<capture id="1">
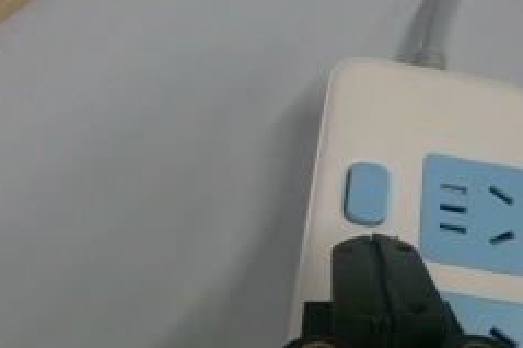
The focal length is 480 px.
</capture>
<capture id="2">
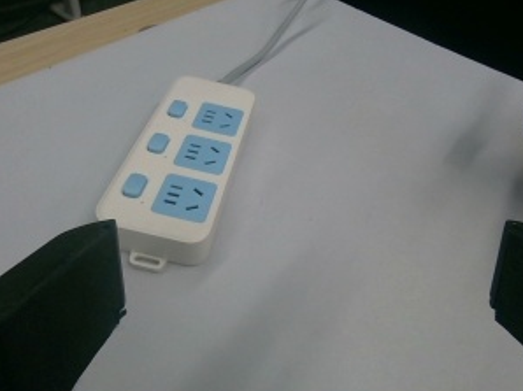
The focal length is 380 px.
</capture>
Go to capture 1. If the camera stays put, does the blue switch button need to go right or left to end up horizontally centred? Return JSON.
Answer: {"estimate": "left"}
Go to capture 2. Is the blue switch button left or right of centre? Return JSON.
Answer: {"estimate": "left"}
